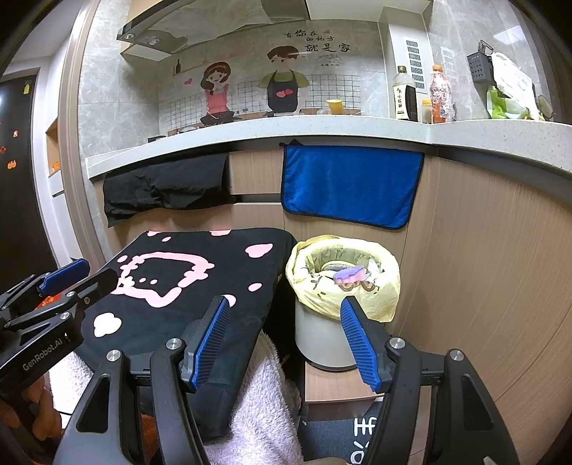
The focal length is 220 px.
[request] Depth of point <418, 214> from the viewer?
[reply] 21.0 inches
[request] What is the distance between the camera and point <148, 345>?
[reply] 11.7 inches
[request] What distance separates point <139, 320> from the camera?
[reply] 13.8 inches
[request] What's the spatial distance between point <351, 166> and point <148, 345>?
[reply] 23.5 inches
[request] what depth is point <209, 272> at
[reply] 19.4 inches
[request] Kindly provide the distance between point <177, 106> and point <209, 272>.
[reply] 46.8 inches
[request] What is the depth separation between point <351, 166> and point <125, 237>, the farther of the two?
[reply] 11.8 inches
